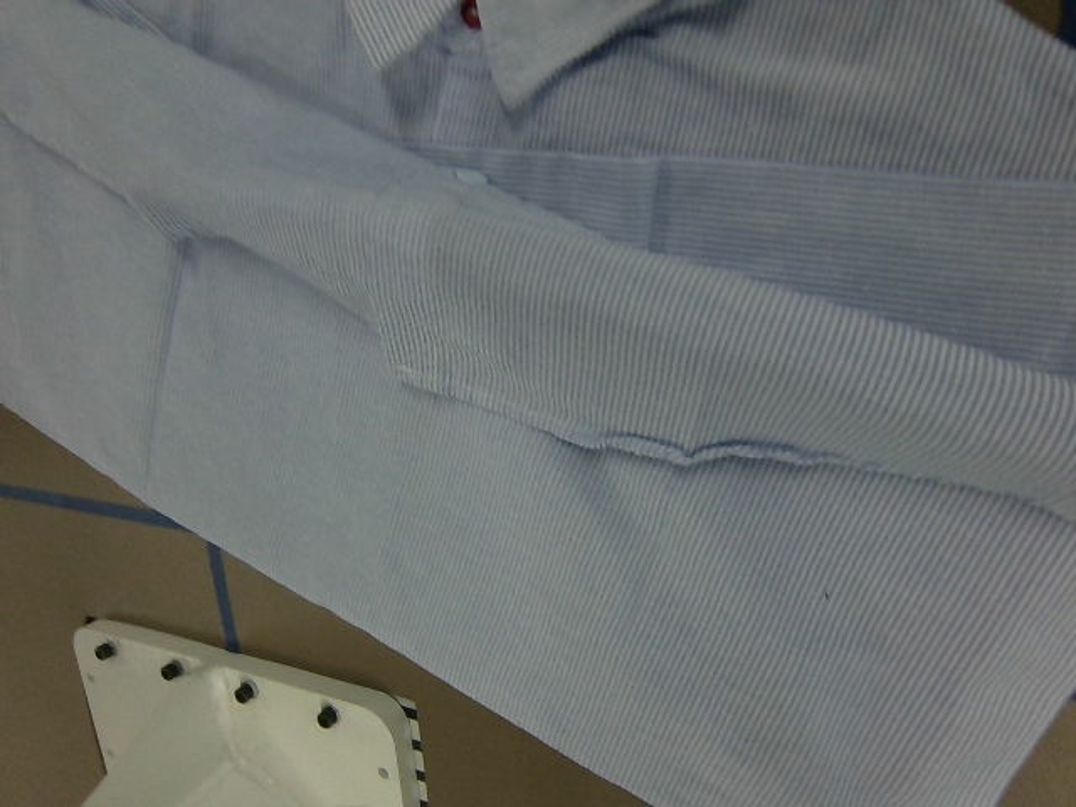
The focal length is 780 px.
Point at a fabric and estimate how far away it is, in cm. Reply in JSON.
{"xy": [641, 387], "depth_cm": 26.2}
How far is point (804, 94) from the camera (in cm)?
24.8
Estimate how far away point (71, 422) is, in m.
0.442
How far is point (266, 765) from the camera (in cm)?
44.6
